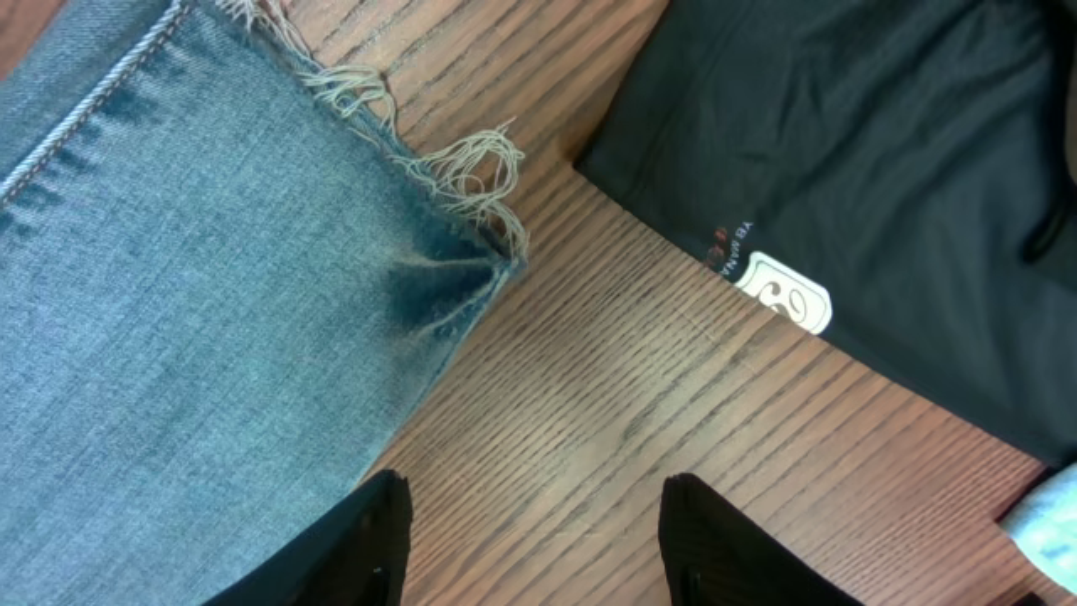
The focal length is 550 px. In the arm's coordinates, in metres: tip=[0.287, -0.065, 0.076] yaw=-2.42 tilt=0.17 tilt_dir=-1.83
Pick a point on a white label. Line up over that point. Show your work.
White label: at (771, 283)
Spot straight below the gripper: (498, 324)
Offset right in the picture ~ 0.088 m
Offset up in the picture ~ 0.012 m
Picture right, in the arm's axes = (cos(yaw), sin(yaw)) = (cos(-2.42), sin(-2.42)) = (-0.751, -0.661)
Picture up, in the arm's axes = (-sin(yaw), cos(yaw)) = (0.661, -0.751)
Move = offset right * picture right + offset up * picture up = 0.088 * (-0.751, -0.661) + 0.012 * (0.661, -0.751) = (-0.058, -0.067) m
Target = tip + move = (0.287, -0.065) + (-0.058, -0.067) = (0.229, -0.132) m
Distance to move = sqrt((-0.058)**2 + (-0.067)**2) = 0.089 m
Lined up to begin with (within 0.02 m)? 0.089 >= 0.02, so no
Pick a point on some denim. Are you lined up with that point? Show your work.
Denim: at (248, 287)
Spot straight below the gripper: (498, 324)
Offset right in the picture ~ -0.075 m
Offset up in the picture ~ 0.015 m
Picture right, in the arm's axes = (cos(yaw), sin(yaw)) = (cos(-2.42), sin(-2.42)) = (-0.751, -0.661)
Picture up, in the arm's axes = (-sin(yaw), cos(yaw)) = (0.661, -0.751)
Move = offset right * picture right + offset up * picture up = -0.075 * (-0.751, -0.661) + 0.015 * (0.661, -0.751) = (0.066, 0.038) m
Target = tip + move = (0.287, -0.065) + (0.066, 0.038) = (0.353, -0.027) m
Distance to move = sqrt(0.066**2 + 0.038**2) = 0.076 m
Lined up (within 0.02 m)? 0.076 >= 0.02, so no
